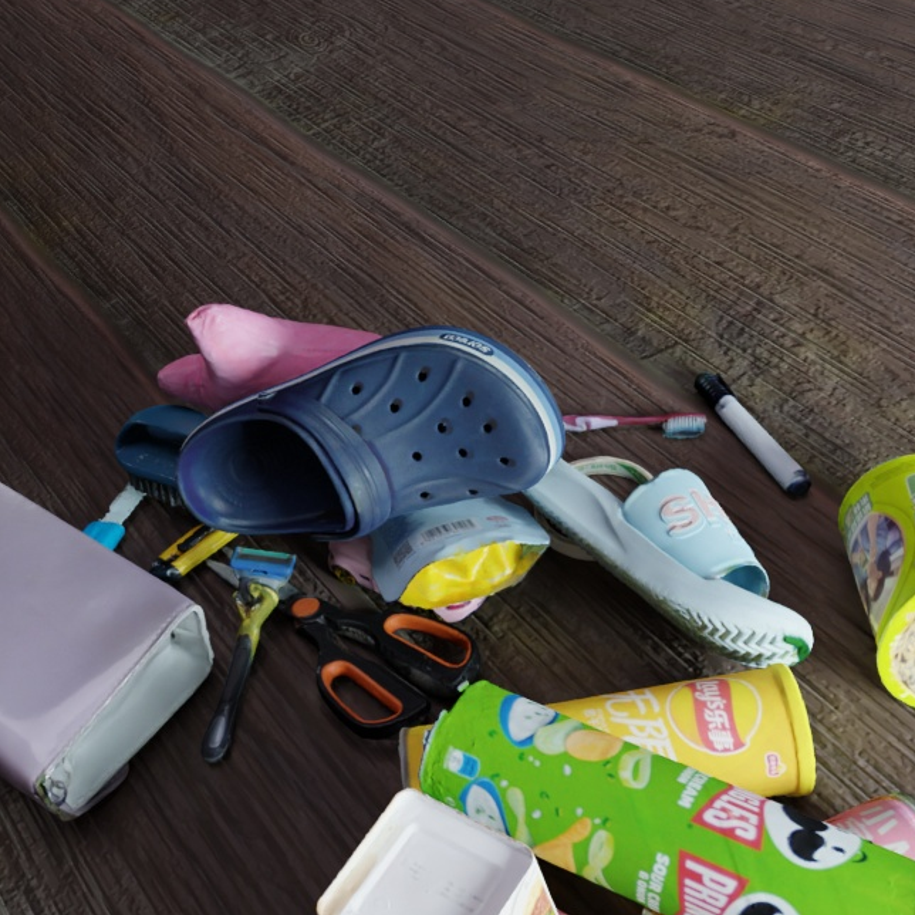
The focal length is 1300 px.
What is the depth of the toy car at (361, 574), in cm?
85.3
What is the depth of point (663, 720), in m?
0.669
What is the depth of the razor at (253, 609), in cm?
81.8
